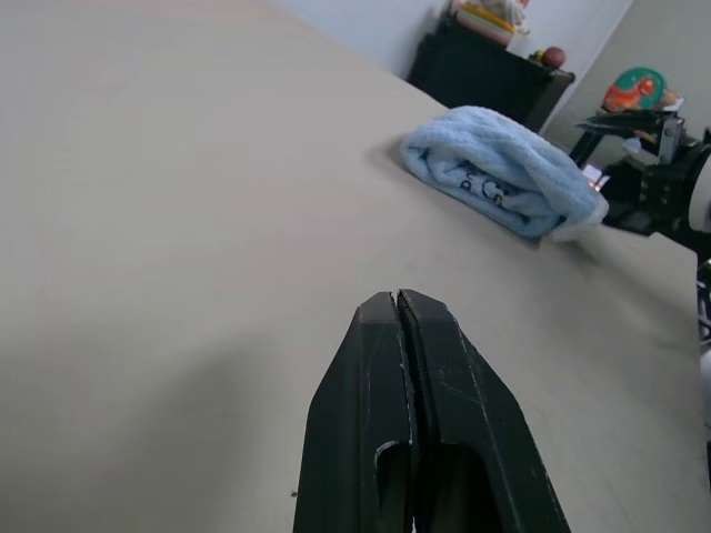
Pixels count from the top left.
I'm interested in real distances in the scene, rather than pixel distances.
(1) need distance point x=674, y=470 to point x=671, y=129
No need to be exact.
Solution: Approximately 27 cm.
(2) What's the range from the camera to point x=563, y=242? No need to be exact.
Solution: I'd say 38 cm.
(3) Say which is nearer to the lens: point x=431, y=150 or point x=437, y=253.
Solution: Going with point x=437, y=253.
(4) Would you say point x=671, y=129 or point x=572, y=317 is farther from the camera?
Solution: Point x=671, y=129 is more distant.
